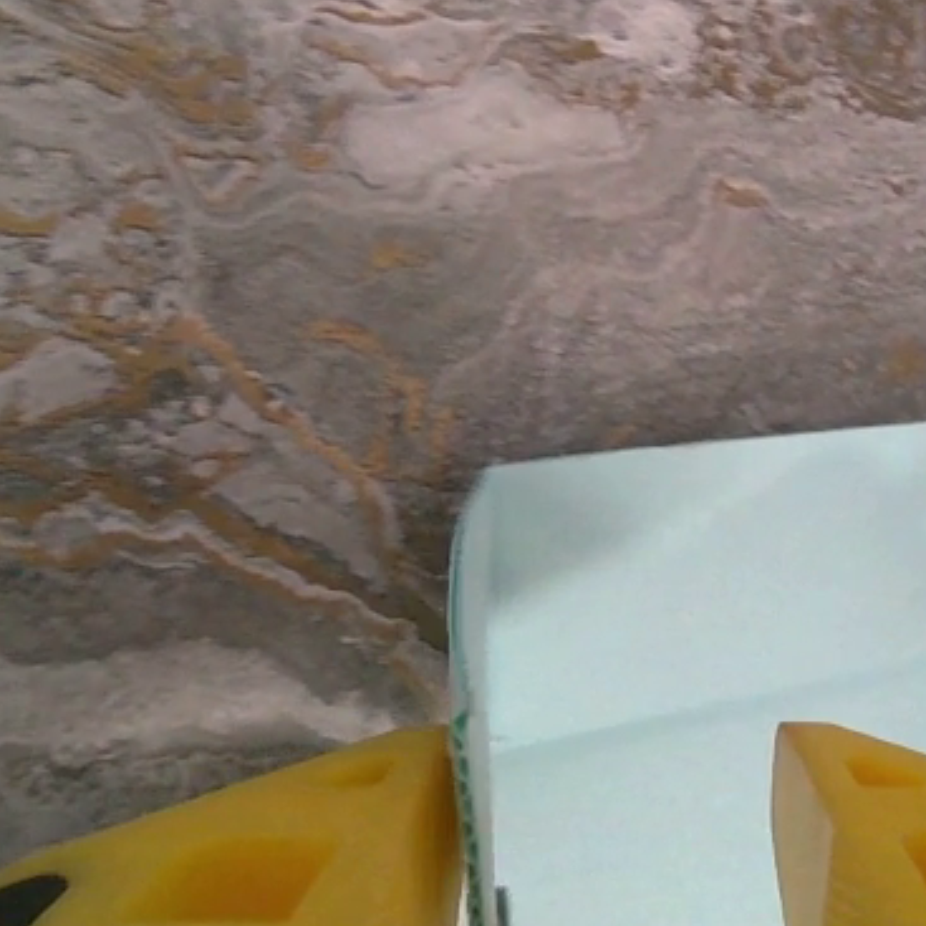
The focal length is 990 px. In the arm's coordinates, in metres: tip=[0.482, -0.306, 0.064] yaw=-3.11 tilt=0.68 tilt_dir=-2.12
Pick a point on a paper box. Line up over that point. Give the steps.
Paper box: at (869, 611)
Going straight down, the gripper lands at: (494, 709)
Gap right in the image ~ 0.060 m
Gap up in the image ~ 0.011 m
Image right, in the arm's axes = (cos(yaw), sin(yaw)) = (cos(-3.11), sin(-3.11)) = (-1.000, -0.032)
Image up, in the arm's axes = (-sin(yaw), cos(yaw)) = (0.032, -1.000)
Move = gap right * image right + gap up * image up = 0.060 * (-1.000, -0.032) + 0.011 * (0.032, -1.000) = (-0.060, -0.013) m
New position = tip + move = (0.482, -0.306) + (-0.060, -0.013) = (0.422, -0.319) m
Distance to move = sqrt((-0.060)**2 + (-0.013)**2) = 0.061 m
Lined up before the move (within 0.02 m)? 0.061 >= 0.02, so no
